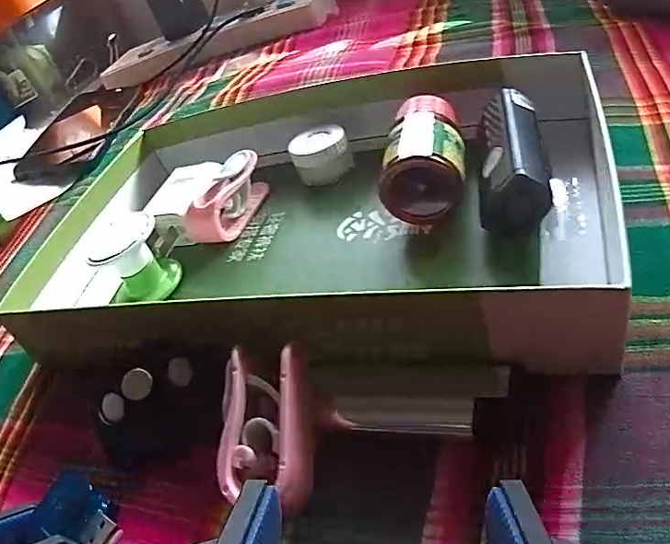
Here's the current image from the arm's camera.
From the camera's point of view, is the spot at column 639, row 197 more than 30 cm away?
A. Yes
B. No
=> B
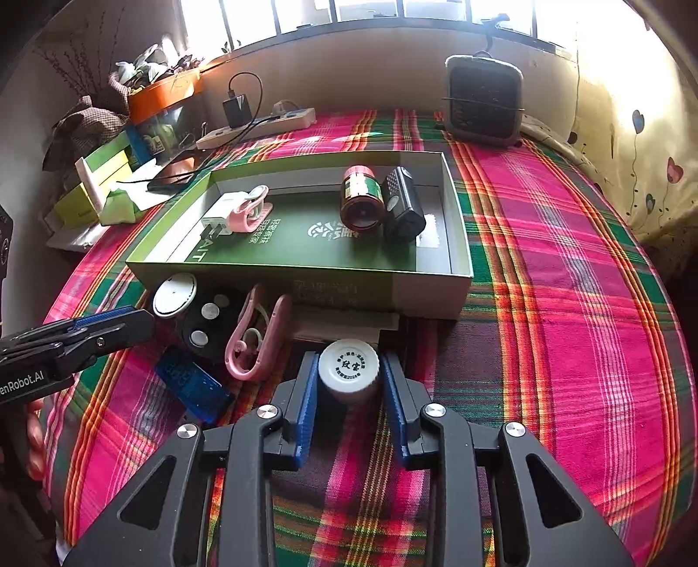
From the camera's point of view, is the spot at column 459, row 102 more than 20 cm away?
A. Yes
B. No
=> A
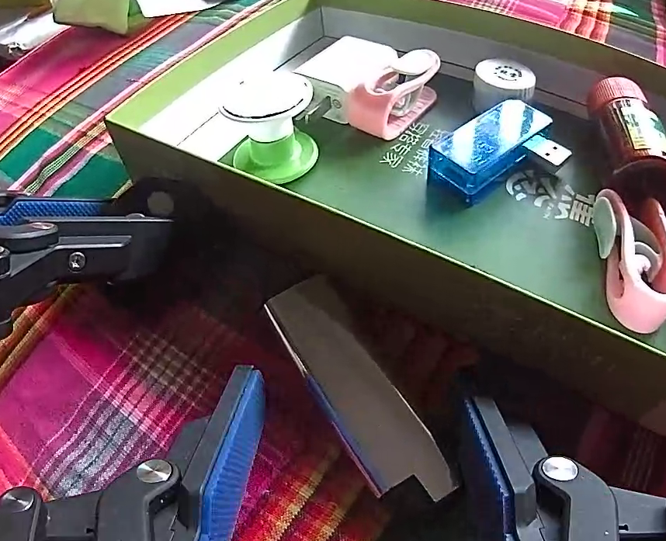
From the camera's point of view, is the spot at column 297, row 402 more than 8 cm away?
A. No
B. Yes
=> B
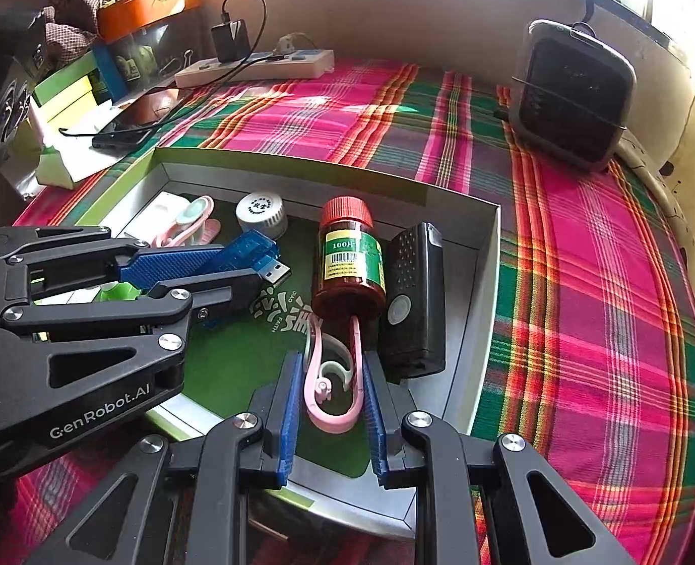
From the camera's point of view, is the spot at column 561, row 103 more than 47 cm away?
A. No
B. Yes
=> A
